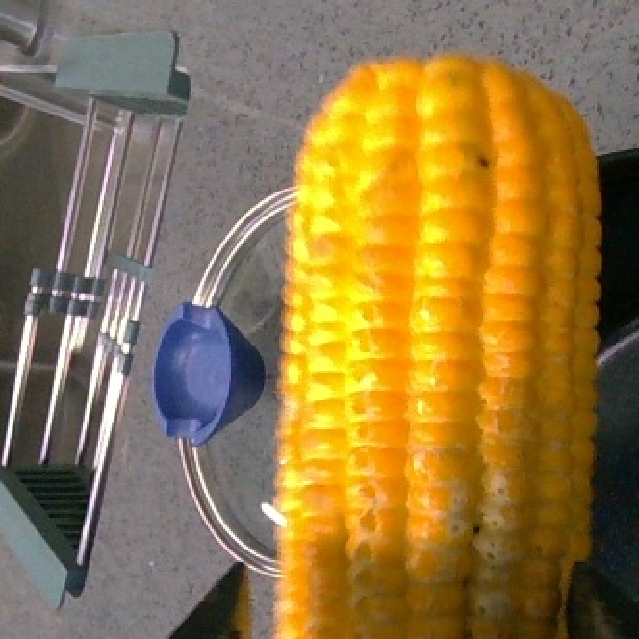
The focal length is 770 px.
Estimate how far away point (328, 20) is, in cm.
31.8
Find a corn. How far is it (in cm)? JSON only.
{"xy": [437, 424], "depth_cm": 10.1}
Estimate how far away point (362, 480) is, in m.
0.10
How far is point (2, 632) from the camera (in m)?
0.61
